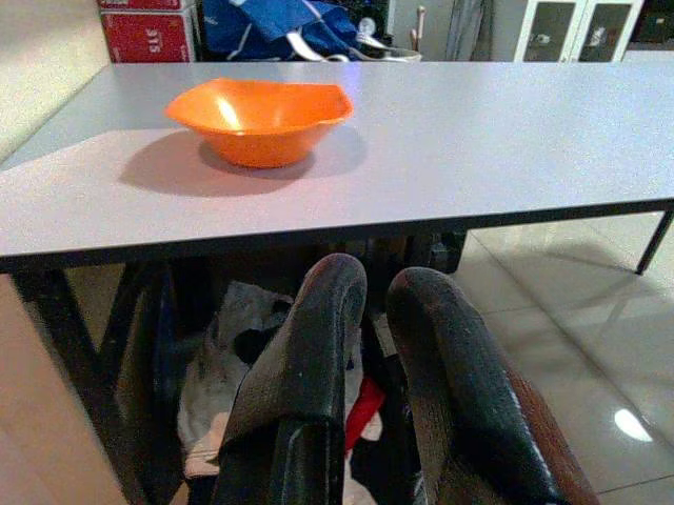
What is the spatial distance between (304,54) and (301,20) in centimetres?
8.1

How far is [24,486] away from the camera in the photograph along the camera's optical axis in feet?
2.003

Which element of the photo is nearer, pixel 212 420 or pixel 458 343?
pixel 458 343

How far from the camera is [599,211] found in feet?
1.292

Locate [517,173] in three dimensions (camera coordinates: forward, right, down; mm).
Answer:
(440, 180, -85)

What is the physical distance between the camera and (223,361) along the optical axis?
76.1 cm

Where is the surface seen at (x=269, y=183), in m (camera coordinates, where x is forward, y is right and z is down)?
(0.398, -0.068, -0.067)

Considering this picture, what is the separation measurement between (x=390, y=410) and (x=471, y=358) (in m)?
0.770

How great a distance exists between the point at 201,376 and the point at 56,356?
14.17 inches

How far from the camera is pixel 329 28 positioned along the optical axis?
3.380 feet

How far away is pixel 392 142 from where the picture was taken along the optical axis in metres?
0.499

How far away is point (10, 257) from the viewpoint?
11.48 inches

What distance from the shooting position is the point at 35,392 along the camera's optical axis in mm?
509

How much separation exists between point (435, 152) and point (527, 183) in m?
0.108

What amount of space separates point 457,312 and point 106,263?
0.994ft

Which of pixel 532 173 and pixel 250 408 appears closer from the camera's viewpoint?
pixel 250 408

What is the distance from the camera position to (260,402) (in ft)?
0.205

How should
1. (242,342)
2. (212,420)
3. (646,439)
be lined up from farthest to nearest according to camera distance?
(646,439) → (242,342) → (212,420)

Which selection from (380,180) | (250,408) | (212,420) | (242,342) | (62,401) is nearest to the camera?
(250,408)

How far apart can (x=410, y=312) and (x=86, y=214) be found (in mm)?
337

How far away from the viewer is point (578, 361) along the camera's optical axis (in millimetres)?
1117

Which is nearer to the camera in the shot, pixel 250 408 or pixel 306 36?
pixel 250 408

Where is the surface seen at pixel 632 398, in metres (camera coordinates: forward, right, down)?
(1.021, 0.693, 0.341)
